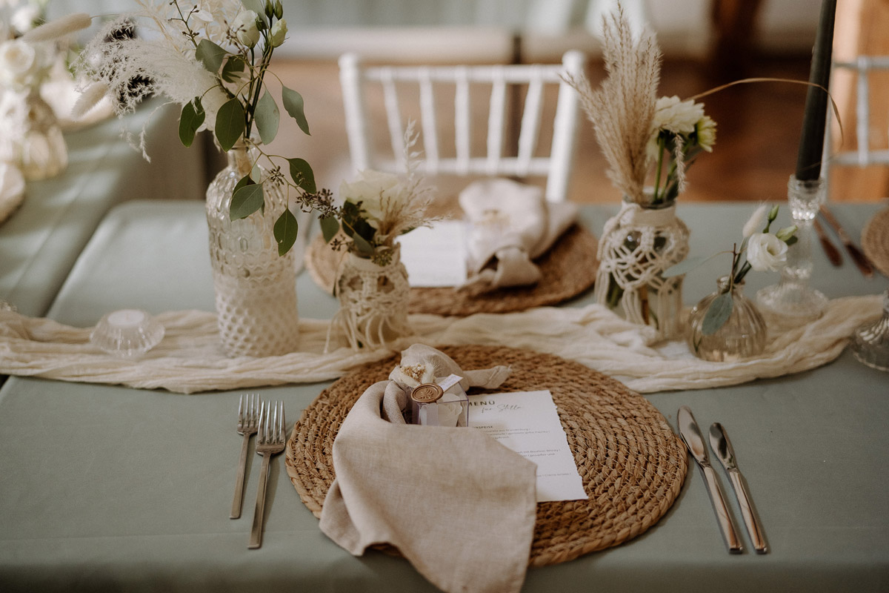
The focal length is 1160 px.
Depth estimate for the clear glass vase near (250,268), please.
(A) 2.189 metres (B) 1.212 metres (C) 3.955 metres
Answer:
(B)
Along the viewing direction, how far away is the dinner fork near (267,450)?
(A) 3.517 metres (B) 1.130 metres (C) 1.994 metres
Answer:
(B)
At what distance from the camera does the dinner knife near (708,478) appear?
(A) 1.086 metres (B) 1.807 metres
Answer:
(A)
